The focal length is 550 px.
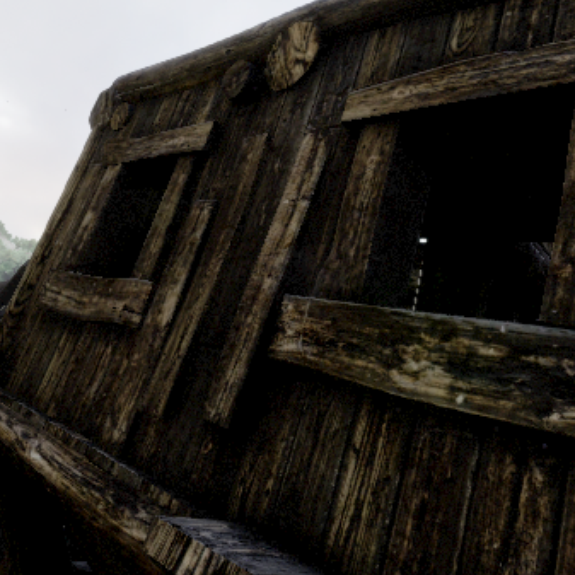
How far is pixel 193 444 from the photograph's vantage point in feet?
8.46

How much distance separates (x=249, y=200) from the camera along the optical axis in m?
3.03

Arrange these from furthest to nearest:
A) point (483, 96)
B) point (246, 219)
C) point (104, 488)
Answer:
point (246, 219) → point (104, 488) → point (483, 96)

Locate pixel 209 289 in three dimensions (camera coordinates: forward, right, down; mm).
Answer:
(2894, -431, 3)

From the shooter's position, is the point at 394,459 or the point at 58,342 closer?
the point at 394,459

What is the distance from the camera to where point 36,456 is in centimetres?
313

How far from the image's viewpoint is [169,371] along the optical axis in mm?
2800

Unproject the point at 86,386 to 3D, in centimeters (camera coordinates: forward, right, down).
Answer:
(327, -124, 60)

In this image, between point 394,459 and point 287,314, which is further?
point 287,314

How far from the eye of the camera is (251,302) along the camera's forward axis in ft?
8.54

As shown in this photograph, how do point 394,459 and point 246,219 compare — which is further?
point 246,219

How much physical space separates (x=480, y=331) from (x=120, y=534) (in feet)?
5.88

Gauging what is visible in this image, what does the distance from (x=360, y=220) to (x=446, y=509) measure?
1173 mm

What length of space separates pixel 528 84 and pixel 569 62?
0.48 feet

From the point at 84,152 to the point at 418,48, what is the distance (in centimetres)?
303

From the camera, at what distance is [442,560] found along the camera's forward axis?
1832mm

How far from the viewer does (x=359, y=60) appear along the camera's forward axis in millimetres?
2943

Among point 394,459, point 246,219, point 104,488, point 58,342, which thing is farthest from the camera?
point 58,342

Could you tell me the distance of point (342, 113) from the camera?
286cm

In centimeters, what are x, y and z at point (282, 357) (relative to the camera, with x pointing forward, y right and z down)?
(238, -4, 29)

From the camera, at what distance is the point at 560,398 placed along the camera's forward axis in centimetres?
170

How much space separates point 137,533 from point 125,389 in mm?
766

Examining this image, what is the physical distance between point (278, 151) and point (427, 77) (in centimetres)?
91
